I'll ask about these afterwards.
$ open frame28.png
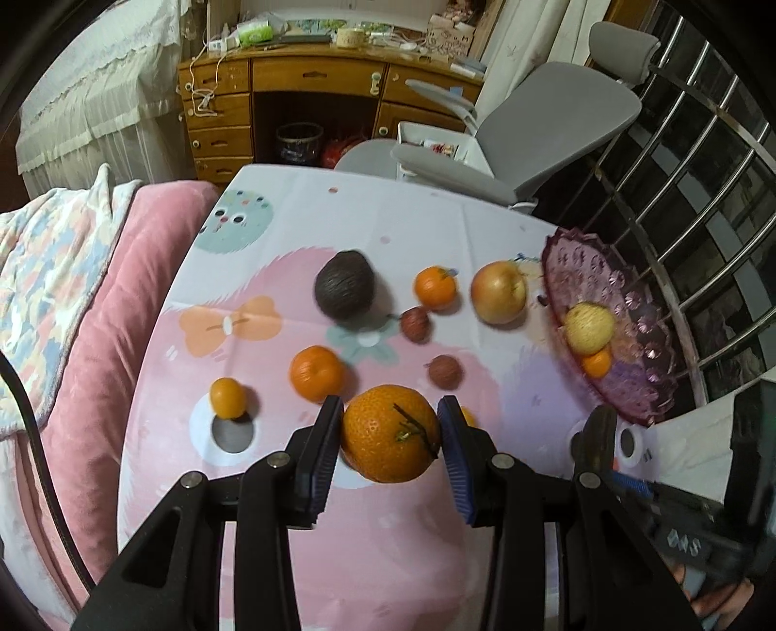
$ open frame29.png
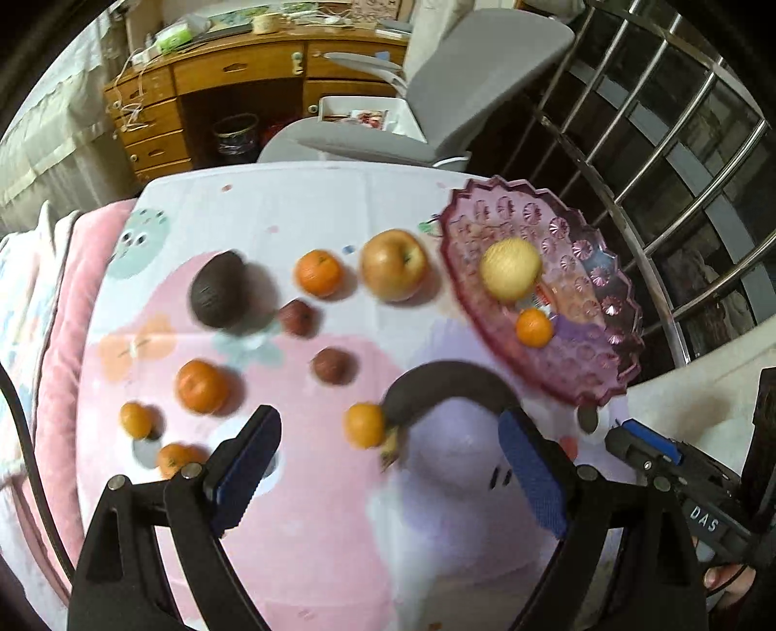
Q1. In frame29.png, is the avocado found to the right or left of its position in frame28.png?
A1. left

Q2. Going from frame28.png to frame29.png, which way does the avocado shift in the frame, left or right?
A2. left

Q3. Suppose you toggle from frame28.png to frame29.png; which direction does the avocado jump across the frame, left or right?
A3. left

